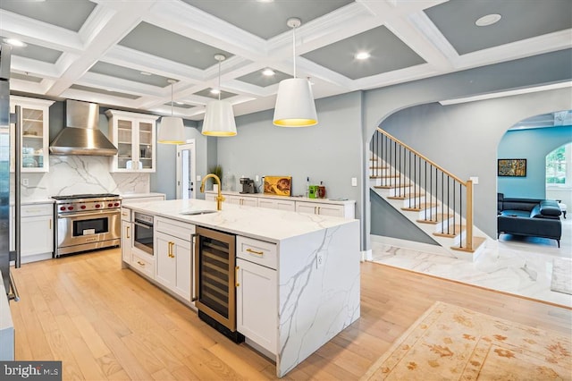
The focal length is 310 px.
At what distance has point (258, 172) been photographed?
636 cm

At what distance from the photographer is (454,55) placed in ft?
11.4

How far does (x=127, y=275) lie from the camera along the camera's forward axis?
400 centimetres

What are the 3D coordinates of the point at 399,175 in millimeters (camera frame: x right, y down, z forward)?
(2346, -306, 6336)

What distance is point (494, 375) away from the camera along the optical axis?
2027 millimetres

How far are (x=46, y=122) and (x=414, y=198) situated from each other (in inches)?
253

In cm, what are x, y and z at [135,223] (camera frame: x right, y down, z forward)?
(-190, 41, 386)

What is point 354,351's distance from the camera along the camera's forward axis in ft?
7.63

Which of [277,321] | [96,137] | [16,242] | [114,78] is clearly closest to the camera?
[16,242]

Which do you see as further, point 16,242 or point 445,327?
point 445,327

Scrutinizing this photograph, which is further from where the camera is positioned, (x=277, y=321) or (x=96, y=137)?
(x=96, y=137)

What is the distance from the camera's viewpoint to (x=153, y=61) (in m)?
3.66

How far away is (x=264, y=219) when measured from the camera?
2.83 meters

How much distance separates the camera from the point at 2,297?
0.98 meters

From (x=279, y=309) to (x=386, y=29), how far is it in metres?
2.68

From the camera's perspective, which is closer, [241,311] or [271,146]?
[241,311]

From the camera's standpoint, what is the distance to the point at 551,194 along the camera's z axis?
9.45 meters

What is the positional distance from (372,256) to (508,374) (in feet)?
9.42

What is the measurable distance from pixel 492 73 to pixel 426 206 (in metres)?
2.84

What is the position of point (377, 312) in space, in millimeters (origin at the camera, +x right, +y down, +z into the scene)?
(886, 1179, 2951)

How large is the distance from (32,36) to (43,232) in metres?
3.07

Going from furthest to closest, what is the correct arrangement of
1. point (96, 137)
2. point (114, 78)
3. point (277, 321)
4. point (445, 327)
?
point (96, 137)
point (114, 78)
point (445, 327)
point (277, 321)

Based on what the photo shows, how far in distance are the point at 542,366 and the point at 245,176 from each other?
5486 millimetres
